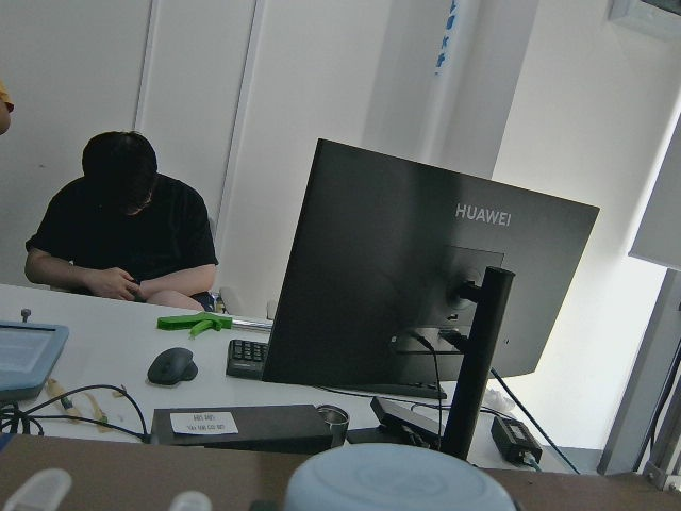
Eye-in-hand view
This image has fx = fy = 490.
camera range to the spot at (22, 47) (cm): 201.6
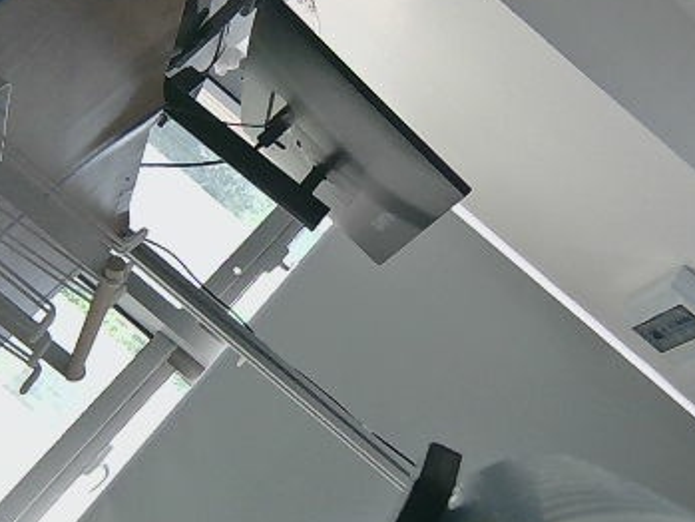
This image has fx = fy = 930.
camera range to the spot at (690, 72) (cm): 239.9
